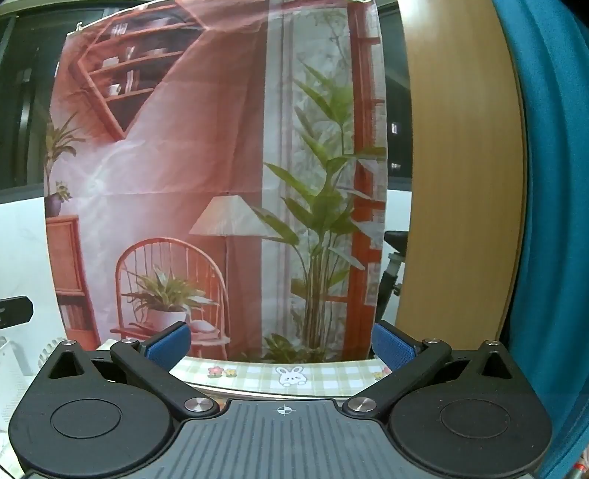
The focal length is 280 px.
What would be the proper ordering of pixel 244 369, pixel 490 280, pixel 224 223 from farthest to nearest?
pixel 224 223
pixel 244 369
pixel 490 280

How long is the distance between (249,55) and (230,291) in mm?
774

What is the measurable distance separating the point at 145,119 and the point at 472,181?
97.3 centimetres

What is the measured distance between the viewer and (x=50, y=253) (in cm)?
77.2

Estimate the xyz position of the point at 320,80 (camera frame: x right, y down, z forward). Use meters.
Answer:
(0.088, -0.510, 0.785)

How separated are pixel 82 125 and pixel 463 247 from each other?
1268mm

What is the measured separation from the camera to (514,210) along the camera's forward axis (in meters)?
0.506

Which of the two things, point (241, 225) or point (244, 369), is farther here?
point (241, 225)

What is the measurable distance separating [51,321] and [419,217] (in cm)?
147.5

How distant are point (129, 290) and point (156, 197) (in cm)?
34.3

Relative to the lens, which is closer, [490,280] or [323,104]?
[490,280]

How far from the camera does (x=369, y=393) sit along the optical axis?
60mm

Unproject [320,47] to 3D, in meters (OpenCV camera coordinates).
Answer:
(0.092, -0.638, 0.763)

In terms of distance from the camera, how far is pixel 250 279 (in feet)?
2.862

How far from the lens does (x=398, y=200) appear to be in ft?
4.508

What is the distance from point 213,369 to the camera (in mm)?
672

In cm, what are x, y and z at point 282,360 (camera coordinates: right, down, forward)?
(-4.2, 43.0, 92.7)

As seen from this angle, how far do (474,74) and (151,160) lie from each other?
98.3cm

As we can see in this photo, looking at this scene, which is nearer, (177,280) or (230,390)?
(230,390)

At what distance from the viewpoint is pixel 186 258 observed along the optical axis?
840 millimetres

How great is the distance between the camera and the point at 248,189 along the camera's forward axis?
824 millimetres

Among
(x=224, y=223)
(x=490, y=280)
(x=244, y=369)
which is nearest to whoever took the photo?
(x=490, y=280)

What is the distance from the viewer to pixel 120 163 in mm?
767
